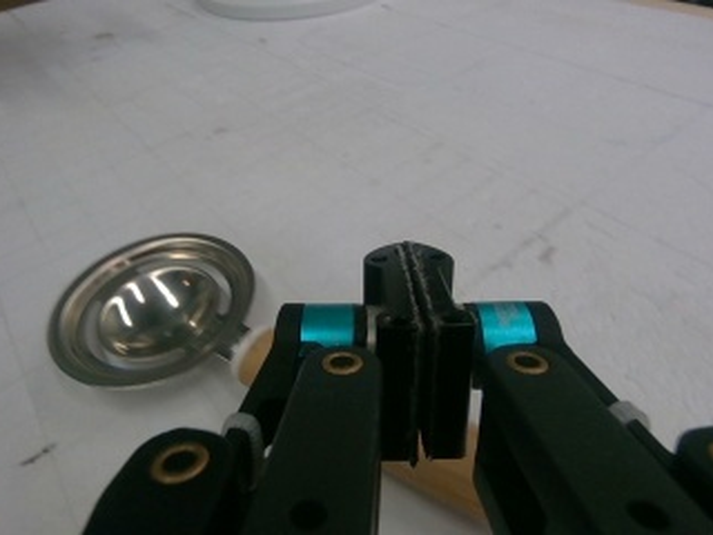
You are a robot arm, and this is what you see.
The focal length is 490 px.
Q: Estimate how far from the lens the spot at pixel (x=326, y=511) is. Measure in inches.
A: 1.8
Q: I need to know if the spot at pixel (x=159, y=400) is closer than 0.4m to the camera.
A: yep
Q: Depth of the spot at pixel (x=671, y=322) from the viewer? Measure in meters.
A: 0.164
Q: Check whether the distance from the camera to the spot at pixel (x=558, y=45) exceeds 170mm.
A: yep
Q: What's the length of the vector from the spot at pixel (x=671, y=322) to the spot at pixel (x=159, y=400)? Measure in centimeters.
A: 17.4
